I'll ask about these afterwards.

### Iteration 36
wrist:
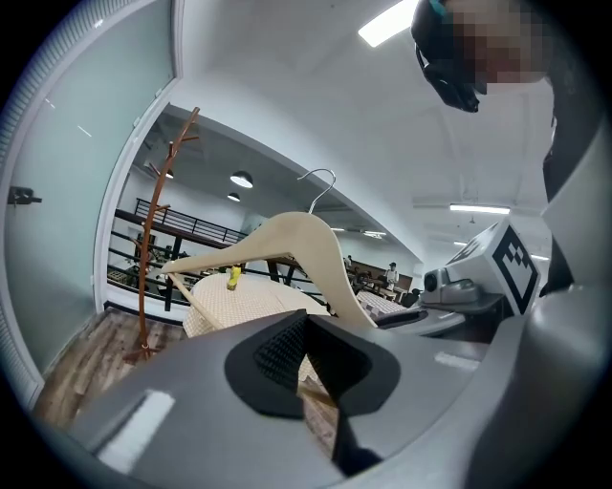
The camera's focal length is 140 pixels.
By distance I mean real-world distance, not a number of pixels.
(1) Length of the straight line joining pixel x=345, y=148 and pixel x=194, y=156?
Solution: Estimated: 6.13 m.
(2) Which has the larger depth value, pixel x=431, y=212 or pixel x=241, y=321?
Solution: I'd go with pixel x=431, y=212.
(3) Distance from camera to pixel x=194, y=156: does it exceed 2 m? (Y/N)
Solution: Y

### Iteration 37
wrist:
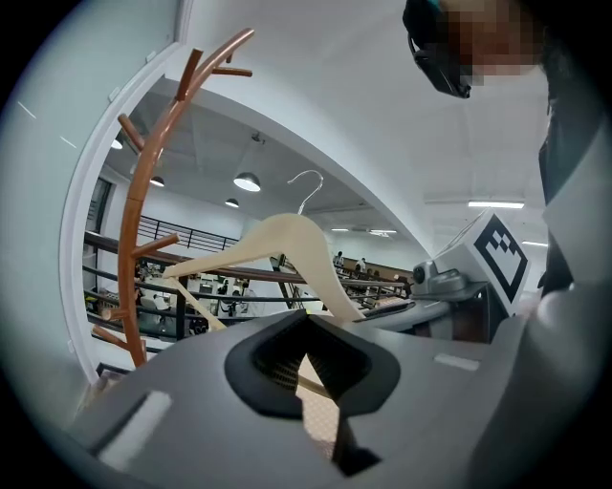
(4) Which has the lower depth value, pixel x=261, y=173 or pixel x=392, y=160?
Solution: Pixel x=392, y=160 is in front.
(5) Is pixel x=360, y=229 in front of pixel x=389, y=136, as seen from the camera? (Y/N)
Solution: N
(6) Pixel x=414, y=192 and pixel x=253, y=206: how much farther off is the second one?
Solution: About 3.46 m further away.
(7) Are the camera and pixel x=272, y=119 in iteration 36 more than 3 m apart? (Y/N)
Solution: N
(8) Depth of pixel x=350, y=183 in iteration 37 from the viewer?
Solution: Looks like 1.73 m.
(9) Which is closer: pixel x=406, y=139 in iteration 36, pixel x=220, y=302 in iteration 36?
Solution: Pixel x=220, y=302 in iteration 36, it seems.
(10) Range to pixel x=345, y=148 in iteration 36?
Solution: It's roughly 2.21 m from the lens.
